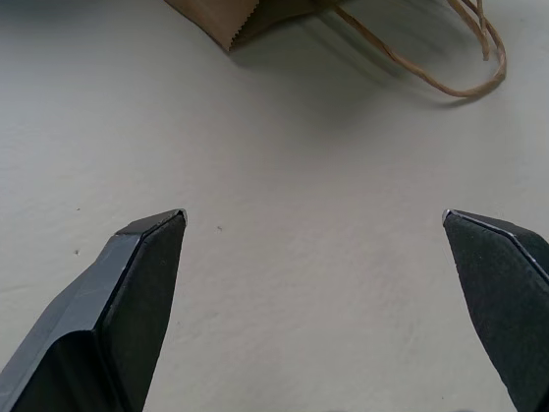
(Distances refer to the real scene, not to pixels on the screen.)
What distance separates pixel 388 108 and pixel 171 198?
0.11m

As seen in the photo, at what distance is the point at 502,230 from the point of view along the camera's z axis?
3.17 inches

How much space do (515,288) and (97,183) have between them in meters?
0.14

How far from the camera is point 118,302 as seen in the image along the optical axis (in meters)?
0.07

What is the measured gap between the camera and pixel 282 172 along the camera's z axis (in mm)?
162

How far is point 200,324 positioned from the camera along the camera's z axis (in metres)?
0.13

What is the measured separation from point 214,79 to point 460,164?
12.1 centimetres

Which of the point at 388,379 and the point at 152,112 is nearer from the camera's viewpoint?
the point at 388,379

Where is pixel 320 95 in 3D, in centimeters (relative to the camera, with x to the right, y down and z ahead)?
(2.2, -5.3, 18.7)

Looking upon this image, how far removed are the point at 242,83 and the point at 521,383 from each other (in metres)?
0.16

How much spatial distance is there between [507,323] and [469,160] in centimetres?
11.4

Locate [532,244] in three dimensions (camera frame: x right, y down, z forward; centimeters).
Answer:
(5.1, 0.8, 7.5)

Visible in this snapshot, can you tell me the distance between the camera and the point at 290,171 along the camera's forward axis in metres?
0.16

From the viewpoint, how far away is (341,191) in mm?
160

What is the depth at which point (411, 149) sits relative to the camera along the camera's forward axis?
174 mm

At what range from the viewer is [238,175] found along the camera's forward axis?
0.16m

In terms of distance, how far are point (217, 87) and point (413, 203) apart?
4.09 inches

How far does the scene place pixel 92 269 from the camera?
7.1 cm

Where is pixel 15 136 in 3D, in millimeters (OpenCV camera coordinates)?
(-105, -28, 158)

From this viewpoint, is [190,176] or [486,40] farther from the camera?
[486,40]
